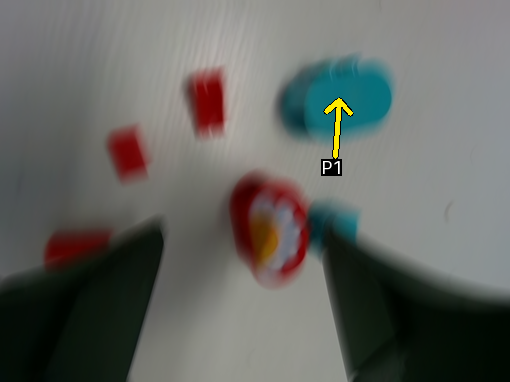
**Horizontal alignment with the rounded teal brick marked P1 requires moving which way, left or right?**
right

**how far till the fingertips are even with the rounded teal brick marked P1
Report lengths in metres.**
0.080 m

